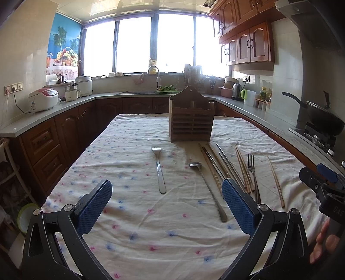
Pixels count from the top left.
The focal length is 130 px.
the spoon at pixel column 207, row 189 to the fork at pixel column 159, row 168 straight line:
0.12 meters
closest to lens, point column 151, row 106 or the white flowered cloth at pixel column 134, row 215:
the white flowered cloth at pixel column 134, row 215
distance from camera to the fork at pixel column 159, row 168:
0.31 meters
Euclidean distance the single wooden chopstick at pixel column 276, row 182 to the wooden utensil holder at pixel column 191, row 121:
0.32 meters
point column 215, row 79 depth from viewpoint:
1.70 meters
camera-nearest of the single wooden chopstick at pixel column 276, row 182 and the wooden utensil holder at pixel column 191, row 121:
the single wooden chopstick
